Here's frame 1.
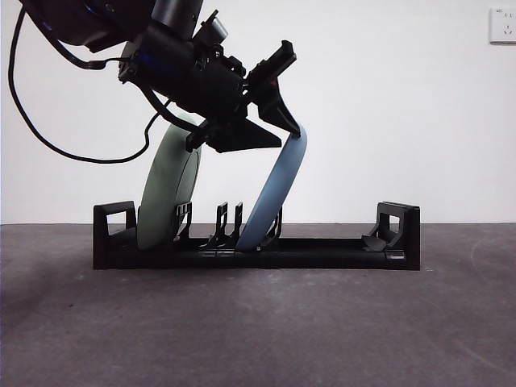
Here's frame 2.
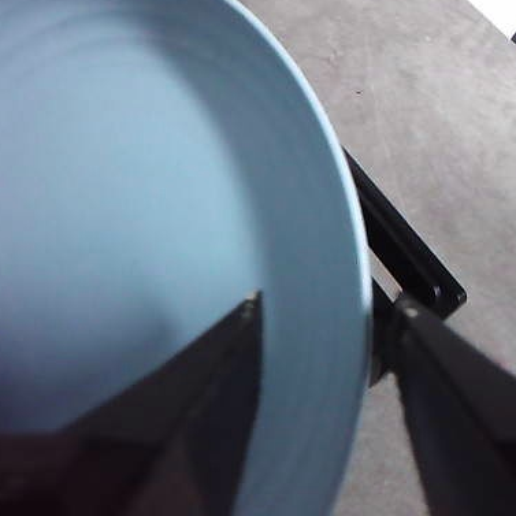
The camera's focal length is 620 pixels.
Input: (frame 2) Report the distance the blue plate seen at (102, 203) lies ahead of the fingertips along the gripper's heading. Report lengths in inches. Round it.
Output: 2 inches.
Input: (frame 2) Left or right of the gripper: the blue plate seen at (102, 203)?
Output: Left.
